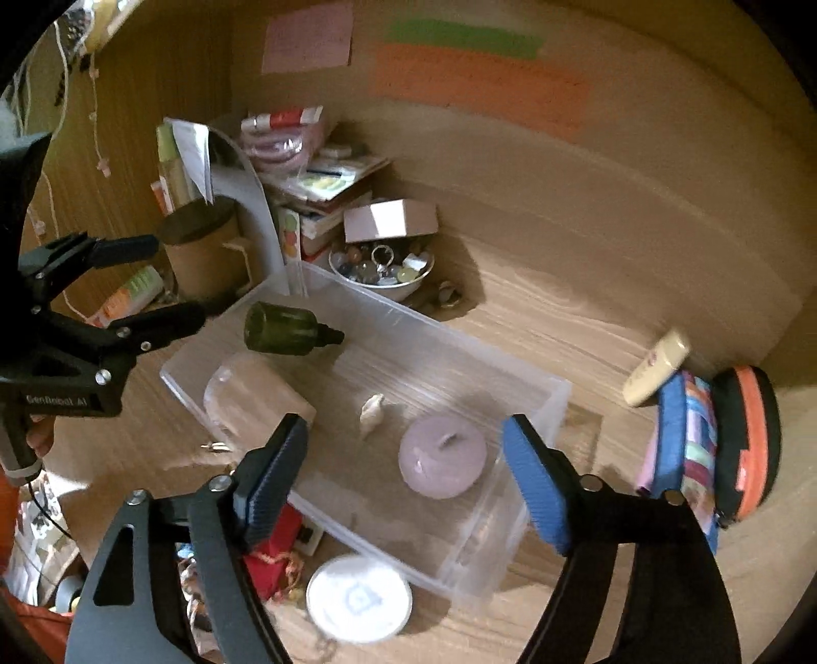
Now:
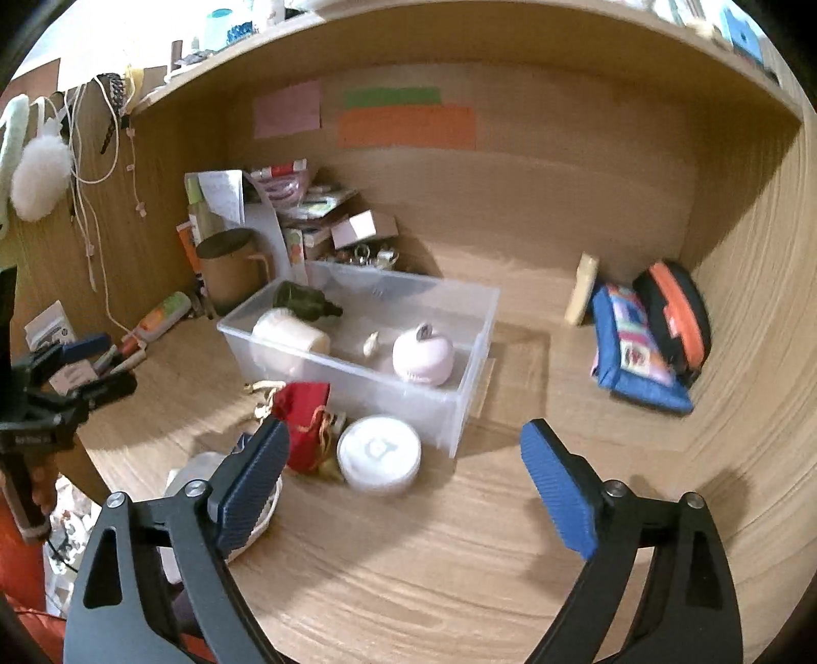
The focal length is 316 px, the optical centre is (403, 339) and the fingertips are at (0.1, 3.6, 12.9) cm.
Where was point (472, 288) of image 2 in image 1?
[525, 370]
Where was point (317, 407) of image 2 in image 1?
[282, 552]
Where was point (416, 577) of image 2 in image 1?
out of view
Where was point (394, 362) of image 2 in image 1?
[400, 464]
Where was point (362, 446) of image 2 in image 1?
[340, 592]
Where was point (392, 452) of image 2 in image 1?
[377, 607]
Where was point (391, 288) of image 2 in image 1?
[412, 332]
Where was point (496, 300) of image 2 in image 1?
[557, 402]
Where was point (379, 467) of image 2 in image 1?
[356, 622]
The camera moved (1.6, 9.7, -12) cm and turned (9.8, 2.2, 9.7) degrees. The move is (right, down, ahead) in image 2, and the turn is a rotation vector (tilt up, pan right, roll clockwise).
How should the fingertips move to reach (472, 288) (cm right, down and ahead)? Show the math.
Match in image 1: (525, 370)
Lens distortion: small
Corrected for the turn = (525, 370) rotated by (-9.8, -2.2, -9.7) degrees = (522, 404)
Parallax in y = 404 - 288 = 116 px
Pixels from centre = 404 - 339 = 65 px
Depth = (focal length * move down - pixels from centre * move ahead) / parallax = (316 * 9.7 - 65 * (-12)) / 116 = (3065.2 - (-780)) / 116 = 3845.2 / 116 = 33.1 cm
Right of the camera ~ 7.4 cm
Down from the camera ~ -5.5 cm
From the fingertips = (right, down, depth) - fingertips = (7.4, -5.5, 33.1) - (0.1, 3.6, 12.9) = (7.3, -9.1, 20.2) cm
Is that point where the fingertips would close? no
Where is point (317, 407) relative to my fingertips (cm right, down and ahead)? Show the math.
Match in image 1: (282, 552)
Lens distortion: too large to triangulate
Estimated depth ~ 24.2 cm
Right of the camera ~ -6.9 cm
Down from the camera ~ 5.4 cm
From the fingertips = (right, down, depth) - fingertips = (-6.9, 5.4, 24.2) - (0.1, 3.6, 12.9) = (-7.0, 1.8, 11.3) cm
Is that point where the fingertips would close? no
